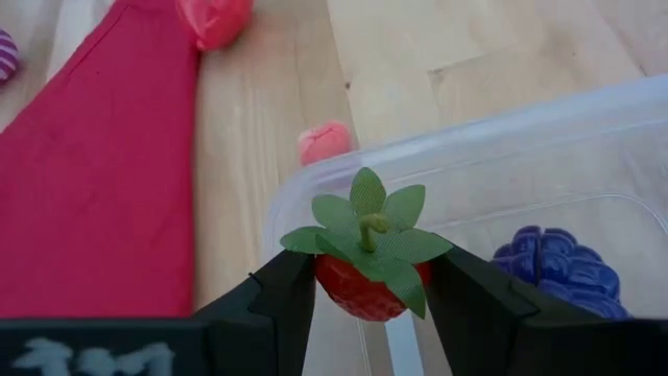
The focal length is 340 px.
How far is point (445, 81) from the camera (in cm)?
18.5
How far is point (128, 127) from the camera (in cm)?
22.2
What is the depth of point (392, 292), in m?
0.080
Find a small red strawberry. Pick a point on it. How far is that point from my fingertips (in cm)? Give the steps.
Where the fingertips would meet: at (368, 247), depth: about 10.9 cm
Small red strawberry: at (374, 252), depth: about 8.4 cm
Ahead = object depth - fingertip depth = 8.4 - 10.9 = -2.5 cm
Right of the fingertips: about -0.1 cm
Down from the fingertips: about -0.3 cm
Distance = sqrt(ahead^2 + right^2 + down^2) = sqrt((-2.5)^2 + (-0.1)^2 + (-0.3)^2) = 2.5 cm
